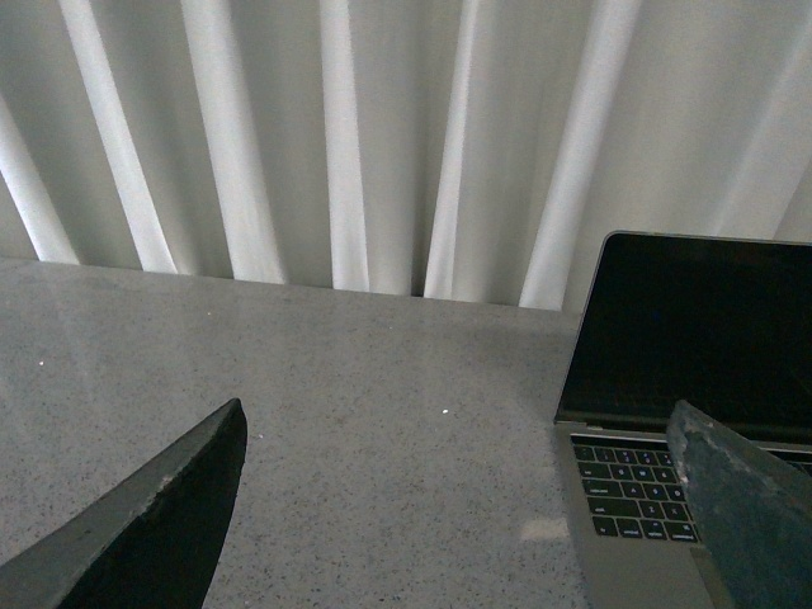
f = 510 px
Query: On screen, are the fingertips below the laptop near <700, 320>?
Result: Yes.
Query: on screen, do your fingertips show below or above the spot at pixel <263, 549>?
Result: Above.
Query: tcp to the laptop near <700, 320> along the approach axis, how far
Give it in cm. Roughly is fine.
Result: Roughly 27 centimeters.
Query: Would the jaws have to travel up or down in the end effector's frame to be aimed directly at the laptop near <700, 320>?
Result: Down.
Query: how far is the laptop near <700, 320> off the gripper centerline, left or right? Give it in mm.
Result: Right: 234 millimeters.
